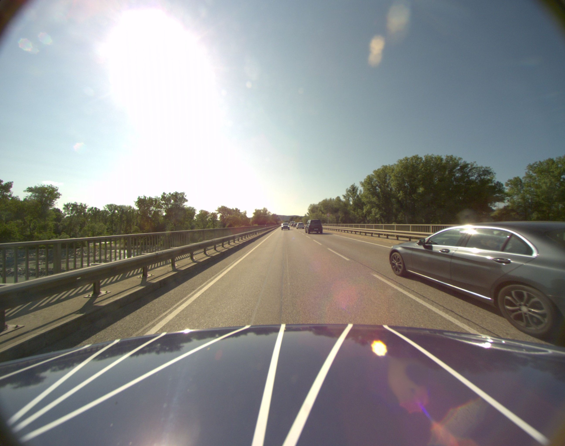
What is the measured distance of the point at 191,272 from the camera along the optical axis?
6.60 meters

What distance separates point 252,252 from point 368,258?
6.21 m

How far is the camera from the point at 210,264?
8.24 m

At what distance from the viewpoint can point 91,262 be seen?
495 cm

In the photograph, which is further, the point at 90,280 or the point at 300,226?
the point at 300,226

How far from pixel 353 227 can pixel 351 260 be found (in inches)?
703

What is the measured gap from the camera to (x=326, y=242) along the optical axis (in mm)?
15231

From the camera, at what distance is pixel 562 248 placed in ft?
7.67

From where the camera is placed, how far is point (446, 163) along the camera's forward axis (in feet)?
246

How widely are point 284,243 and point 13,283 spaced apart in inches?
521

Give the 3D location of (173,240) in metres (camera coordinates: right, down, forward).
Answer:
(-4.77, 0.65, 8.58)

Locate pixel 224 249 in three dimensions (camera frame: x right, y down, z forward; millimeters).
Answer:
(-3495, 1410, 11744)

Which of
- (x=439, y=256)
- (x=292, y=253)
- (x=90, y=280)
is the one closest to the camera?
(x=90, y=280)

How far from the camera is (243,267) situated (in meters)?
7.63

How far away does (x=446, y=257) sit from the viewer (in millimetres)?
3779

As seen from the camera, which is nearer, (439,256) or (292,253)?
(439,256)

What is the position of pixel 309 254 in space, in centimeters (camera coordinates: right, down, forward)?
(133, 150, 1007)

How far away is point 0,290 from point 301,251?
9.80 meters

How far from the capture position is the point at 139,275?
4770 millimetres

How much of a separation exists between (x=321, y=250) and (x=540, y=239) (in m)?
9.14

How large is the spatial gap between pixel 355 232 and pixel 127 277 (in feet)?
66.7

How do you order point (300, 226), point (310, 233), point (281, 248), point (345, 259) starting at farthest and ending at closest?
point (300, 226) → point (310, 233) → point (281, 248) → point (345, 259)
